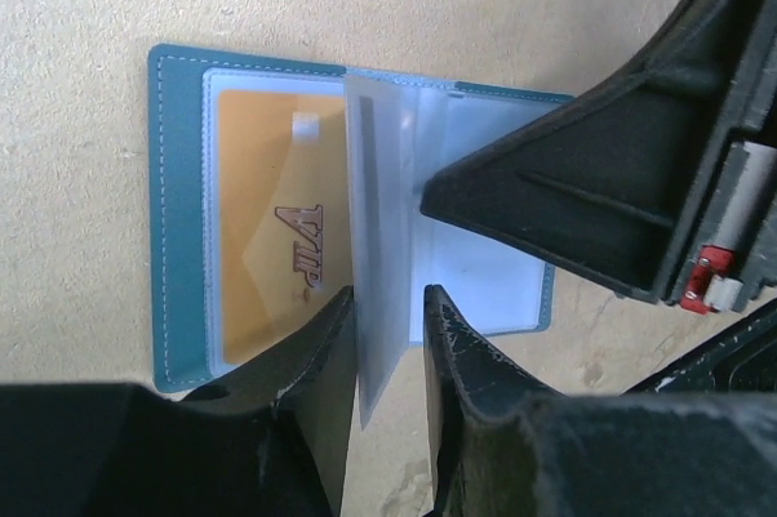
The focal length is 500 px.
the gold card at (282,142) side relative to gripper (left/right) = left
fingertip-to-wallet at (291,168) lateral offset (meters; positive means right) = -0.03
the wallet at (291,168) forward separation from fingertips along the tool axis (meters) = 0.04
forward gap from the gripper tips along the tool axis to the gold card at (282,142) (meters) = 0.05
